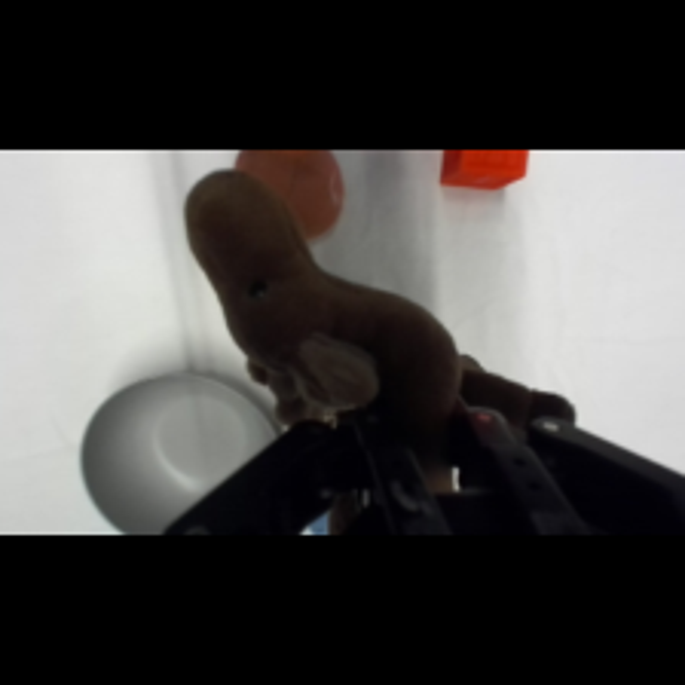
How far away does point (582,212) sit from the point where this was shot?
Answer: about 36.0 cm
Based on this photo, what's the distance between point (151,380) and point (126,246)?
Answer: about 12.8 cm
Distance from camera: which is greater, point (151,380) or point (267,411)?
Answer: point (267,411)
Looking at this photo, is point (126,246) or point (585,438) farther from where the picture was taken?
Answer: point (126,246)
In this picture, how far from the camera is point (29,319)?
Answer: about 35.2 cm
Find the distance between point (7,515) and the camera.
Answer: about 38.9 cm
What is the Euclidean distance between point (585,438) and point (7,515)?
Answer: about 53.1 cm
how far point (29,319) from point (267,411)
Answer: about 24.1 cm
